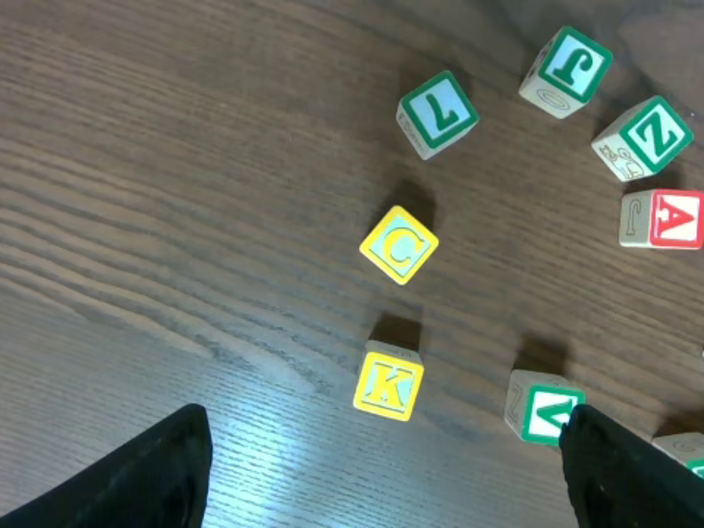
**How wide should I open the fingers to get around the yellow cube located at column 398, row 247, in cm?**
2.9 centimeters.

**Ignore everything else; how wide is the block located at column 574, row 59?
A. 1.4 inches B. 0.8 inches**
A.

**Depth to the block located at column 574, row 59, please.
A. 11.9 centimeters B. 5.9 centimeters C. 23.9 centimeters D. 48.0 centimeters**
C.

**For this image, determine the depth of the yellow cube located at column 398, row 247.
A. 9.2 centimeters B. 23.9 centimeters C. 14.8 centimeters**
B.

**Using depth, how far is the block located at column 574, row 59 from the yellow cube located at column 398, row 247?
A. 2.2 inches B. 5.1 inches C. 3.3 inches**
B.

